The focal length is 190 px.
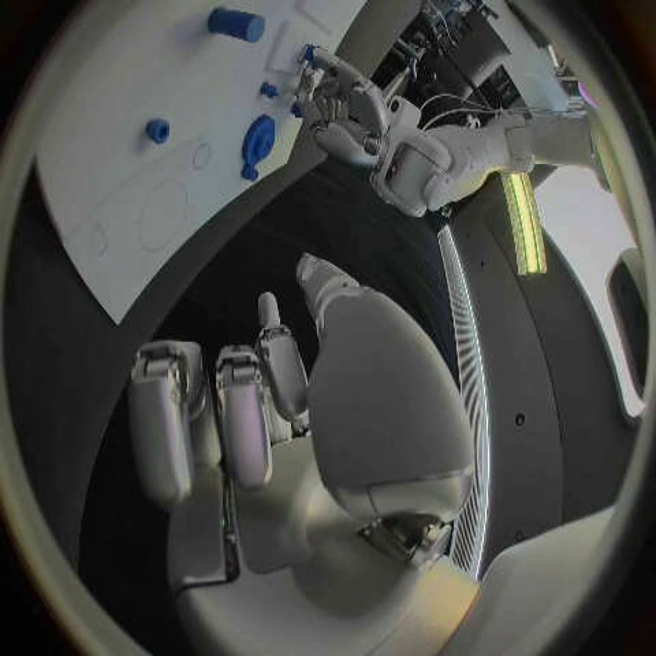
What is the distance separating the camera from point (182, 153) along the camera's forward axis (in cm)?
11.2

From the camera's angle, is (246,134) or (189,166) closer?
(189,166)

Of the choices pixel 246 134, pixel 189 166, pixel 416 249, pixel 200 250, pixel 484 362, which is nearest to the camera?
pixel 189 166

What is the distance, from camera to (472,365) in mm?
1305

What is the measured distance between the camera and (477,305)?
1515 mm

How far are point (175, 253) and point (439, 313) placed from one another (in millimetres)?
1900

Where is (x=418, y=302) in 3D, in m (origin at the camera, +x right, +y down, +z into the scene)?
(0.792, -0.163, 1.392)

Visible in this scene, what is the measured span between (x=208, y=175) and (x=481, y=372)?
1.878 metres

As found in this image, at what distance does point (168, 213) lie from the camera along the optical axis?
14.1cm

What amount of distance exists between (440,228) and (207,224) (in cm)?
340.4

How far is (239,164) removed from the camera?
0.210 m

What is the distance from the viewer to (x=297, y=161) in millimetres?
422

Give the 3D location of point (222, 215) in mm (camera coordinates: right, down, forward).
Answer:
(-167, -151, 263)

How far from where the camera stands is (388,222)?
1.597m

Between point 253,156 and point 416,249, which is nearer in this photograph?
point 253,156

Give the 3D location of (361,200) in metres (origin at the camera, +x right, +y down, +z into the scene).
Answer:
(0.347, -0.895, 1.462)

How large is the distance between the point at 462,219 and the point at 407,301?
2.112m

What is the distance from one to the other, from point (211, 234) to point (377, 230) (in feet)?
4.679

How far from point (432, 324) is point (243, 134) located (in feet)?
5.347

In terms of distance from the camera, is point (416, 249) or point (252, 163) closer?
point (252, 163)

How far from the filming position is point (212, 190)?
0.627ft

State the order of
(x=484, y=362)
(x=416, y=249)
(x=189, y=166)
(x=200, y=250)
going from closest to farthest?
1. (x=189, y=166)
2. (x=200, y=250)
3. (x=484, y=362)
4. (x=416, y=249)

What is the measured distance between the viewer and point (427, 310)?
1.427 meters
